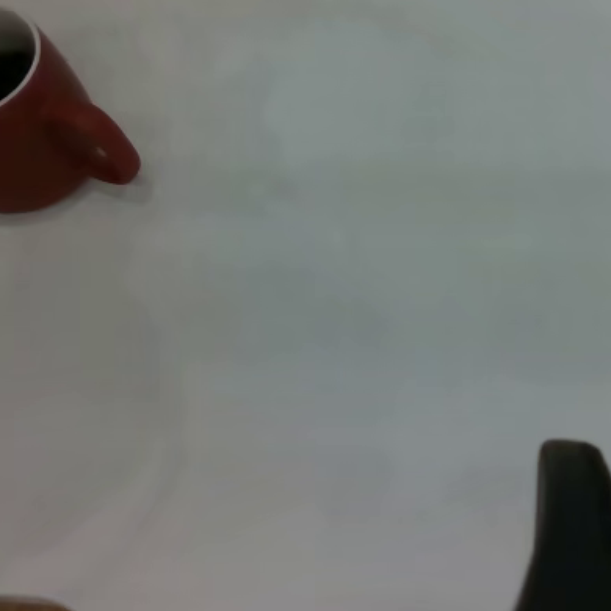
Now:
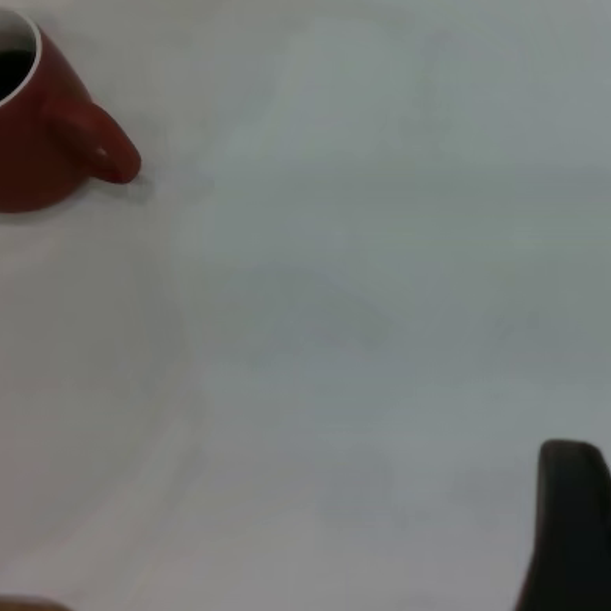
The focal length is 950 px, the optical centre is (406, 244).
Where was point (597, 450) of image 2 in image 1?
[597, 450]
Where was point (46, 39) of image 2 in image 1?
[45, 40]
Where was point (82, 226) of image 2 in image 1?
[81, 226]
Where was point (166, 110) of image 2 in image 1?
[165, 111]
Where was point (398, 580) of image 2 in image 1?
[397, 580]
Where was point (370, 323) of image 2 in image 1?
[369, 323]
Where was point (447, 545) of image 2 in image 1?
[446, 545]
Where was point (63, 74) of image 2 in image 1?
[62, 75]
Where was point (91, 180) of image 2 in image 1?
[90, 181]
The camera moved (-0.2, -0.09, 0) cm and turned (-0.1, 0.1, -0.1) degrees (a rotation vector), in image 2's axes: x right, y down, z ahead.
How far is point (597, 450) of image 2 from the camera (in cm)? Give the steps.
In image 1: (597, 450)
Lens distortion: small
Without the rotation = (597, 450) rotated by (0.1, -0.1, 0.1) degrees = (595, 449)
Shift in x = 595 - 597 = -2 px, too small to triangulate
Depth by eye ≈ 48.1 cm
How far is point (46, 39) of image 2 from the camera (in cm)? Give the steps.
In image 1: (45, 40)
Lens distortion: small
Without the rotation = (45, 40) rotated by (0.1, -0.1, 0.1) degrees = (43, 37)
Shift in x = 43 - 46 = -3 px, too small to triangulate
Depth by eye ≈ 51.2 cm
